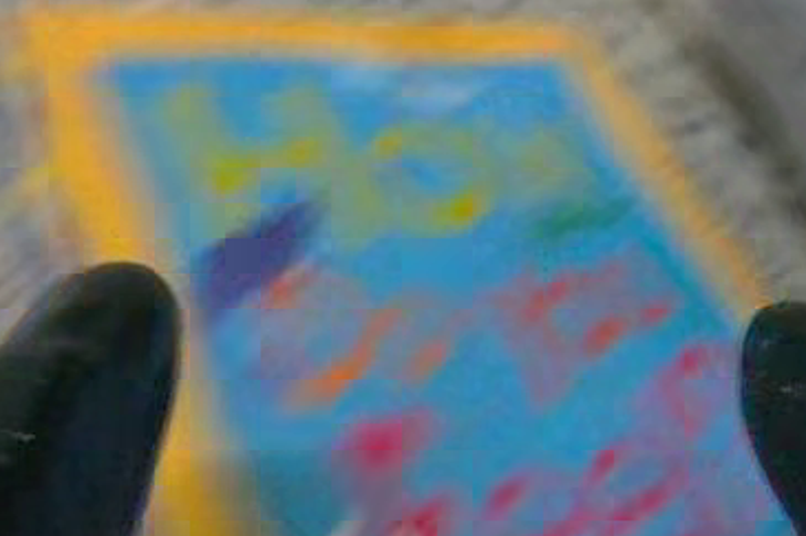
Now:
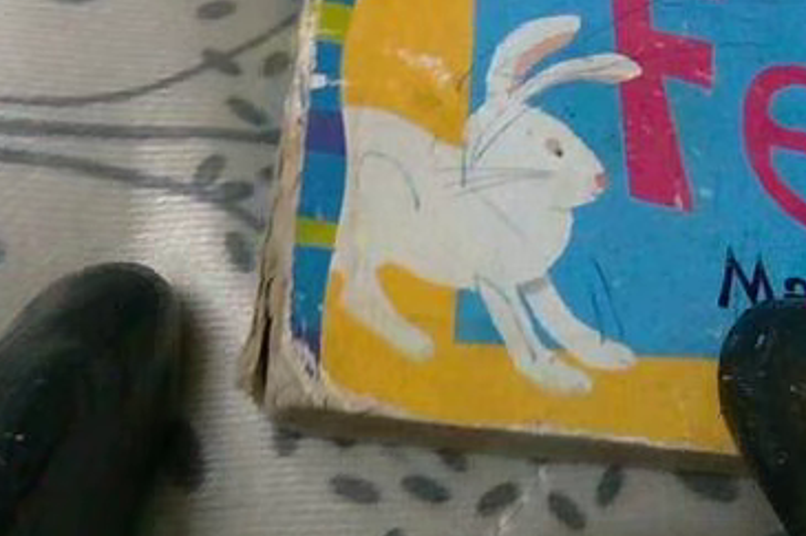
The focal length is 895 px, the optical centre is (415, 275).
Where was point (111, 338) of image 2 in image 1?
on the gripper
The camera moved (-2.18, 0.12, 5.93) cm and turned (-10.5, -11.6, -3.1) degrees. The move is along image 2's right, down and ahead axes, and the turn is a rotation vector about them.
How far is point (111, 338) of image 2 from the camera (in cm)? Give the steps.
In image 1: it moves with the camera, so can't triangulate
Depth by eye ≈ 7.9 cm
